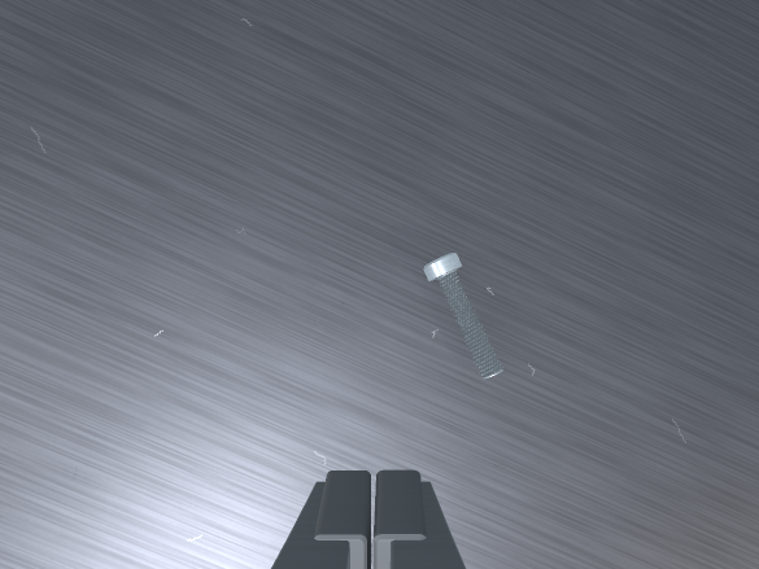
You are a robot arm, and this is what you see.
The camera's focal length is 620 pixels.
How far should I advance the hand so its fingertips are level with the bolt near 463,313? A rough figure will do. 4in
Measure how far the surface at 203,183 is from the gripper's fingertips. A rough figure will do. 6in
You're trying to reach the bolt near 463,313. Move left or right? right
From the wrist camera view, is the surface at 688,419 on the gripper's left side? no
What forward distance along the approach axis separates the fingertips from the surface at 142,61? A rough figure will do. 5in
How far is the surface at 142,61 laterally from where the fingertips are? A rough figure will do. left by 3in
